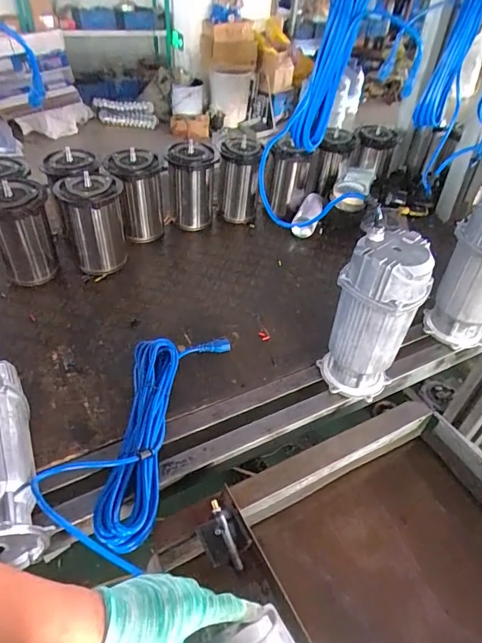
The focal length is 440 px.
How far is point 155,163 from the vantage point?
1.069m

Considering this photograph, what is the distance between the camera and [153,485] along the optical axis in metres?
0.644

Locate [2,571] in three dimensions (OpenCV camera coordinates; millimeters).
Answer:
(-206, 215, 377)

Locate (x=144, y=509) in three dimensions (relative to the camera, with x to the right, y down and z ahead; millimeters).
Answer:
(-136, 266, 618)

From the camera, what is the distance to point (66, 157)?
1.063m

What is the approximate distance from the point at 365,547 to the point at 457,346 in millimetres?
465

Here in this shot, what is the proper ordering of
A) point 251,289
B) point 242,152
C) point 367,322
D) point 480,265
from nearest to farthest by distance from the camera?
point 367,322, point 480,265, point 251,289, point 242,152

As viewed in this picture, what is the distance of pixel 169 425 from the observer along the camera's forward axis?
769 millimetres

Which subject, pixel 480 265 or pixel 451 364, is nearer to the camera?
pixel 480 265

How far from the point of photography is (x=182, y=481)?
717 millimetres

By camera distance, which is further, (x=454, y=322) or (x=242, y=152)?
(x=242, y=152)

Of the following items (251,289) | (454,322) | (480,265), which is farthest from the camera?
(251,289)

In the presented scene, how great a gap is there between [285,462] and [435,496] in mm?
347

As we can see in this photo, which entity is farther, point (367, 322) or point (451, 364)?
point (451, 364)

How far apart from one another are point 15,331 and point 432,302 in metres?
0.934

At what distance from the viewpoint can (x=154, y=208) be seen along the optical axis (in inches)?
44.62

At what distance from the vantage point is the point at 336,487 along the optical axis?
0.813m

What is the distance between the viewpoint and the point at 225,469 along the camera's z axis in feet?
2.441

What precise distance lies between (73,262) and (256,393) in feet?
1.913

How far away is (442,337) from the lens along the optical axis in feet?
3.161

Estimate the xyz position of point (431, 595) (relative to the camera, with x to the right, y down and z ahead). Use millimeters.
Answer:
(329, 473, 754)

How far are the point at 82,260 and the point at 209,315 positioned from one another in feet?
1.124

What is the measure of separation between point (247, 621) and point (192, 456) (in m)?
0.291
